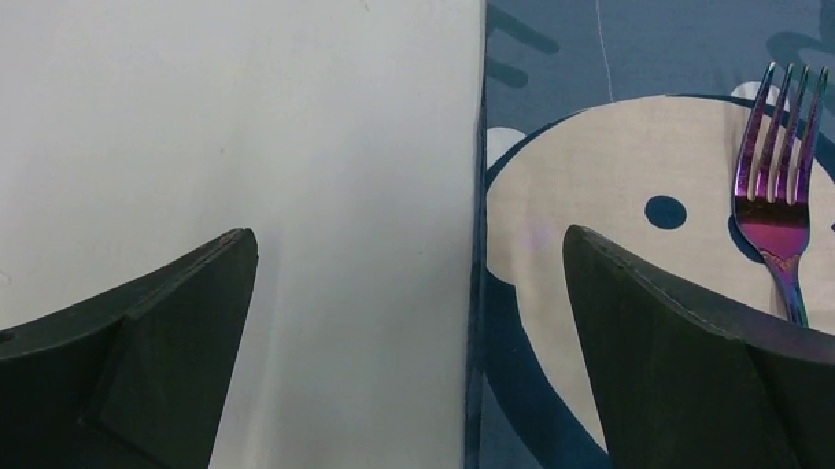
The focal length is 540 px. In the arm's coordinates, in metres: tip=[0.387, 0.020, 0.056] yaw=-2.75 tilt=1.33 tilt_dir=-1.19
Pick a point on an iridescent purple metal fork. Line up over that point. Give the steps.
Iridescent purple metal fork: at (778, 194)
Where the gripper would land: (407, 278)
Error right in the image ≈ 0.133 m
Error up in the image ≈ 0.029 m
Image right, in the arm's axes = (cos(yaw), sin(yaw)) = (cos(-2.75), sin(-2.75)) = (-0.924, -0.382)
Image up, in the arm's axes = (-sin(yaw), cos(yaw)) = (0.382, -0.924)
Move = error right * image right + error up * image up = 0.133 * (-0.924, -0.382) + 0.029 * (0.382, -0.924) = (-0.112, -0.078) m
New position = tip + move = (0.387, 0.020) + (-0.112, -0.078) = (0.275, -0.058) m
Distance to move = sqrt((-0.112)^2 + (-0.078)^2) = 0.136 m
Lined up to begin with (within 0.02 m)? 0.136 >= 0.02, so no
